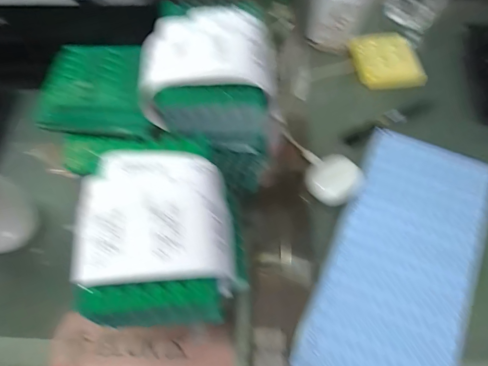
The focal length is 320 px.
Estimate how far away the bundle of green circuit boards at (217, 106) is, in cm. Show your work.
Edge pixels: (241, 3), (241, 191)
True size ≈ 18.9 cm
Size in the image = 191 - 3 = 188 px
Distance from the camera = focal length * true size / size in the image = 320 * 18.9 / 188 = 32.2 cm
